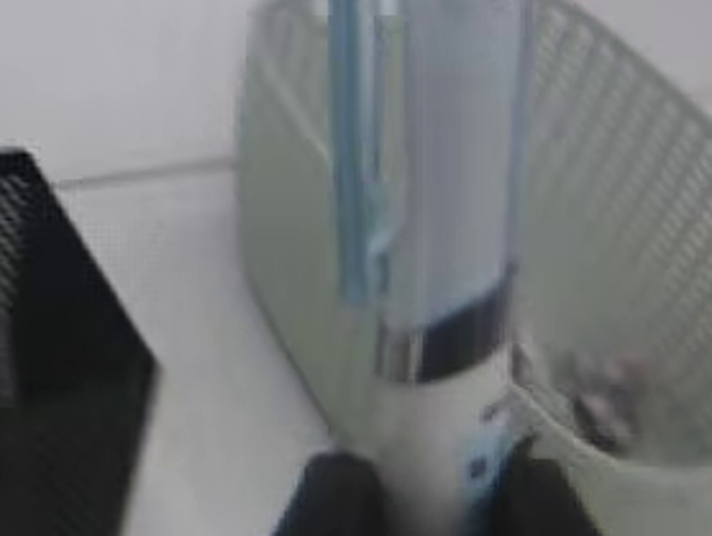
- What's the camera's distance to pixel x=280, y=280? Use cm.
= 40.5
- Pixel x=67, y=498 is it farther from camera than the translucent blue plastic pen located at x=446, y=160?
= yes
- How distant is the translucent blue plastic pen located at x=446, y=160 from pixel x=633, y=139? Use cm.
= 38.3
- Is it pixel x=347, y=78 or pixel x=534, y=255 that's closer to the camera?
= pixel x=347, y=78
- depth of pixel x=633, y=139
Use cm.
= 46.2
